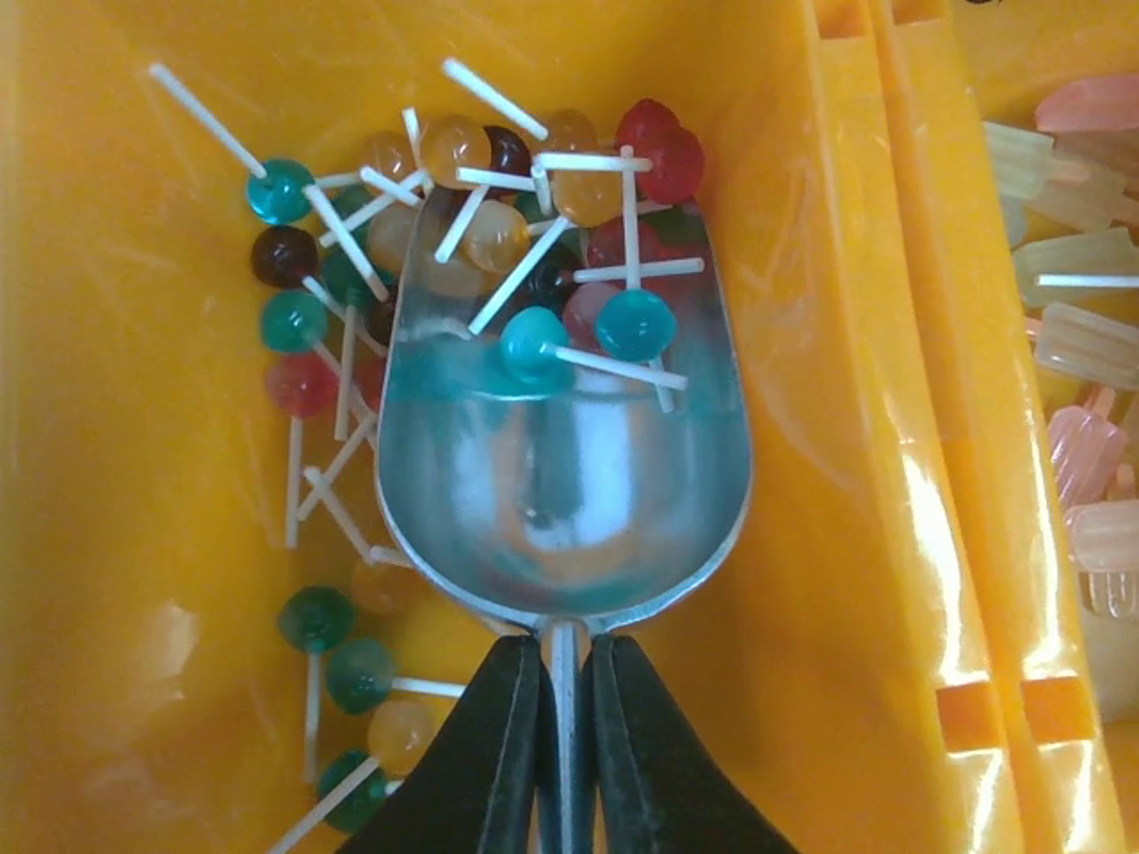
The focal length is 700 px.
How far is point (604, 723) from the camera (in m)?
0.070
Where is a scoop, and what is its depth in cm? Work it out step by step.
Location: (572, 507)
Endpoints: (379, 500), (722, 561)
Apparent span = sqrt((722 - 379)**2 + (561 - 500)**2) = 348 px
True span ~ 5.6 cm
Distance = focal length * true span / apparent span = 700 * 5.6 / 348 = 11.3 cm
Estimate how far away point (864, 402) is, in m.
0.084
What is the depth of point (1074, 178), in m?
0.166
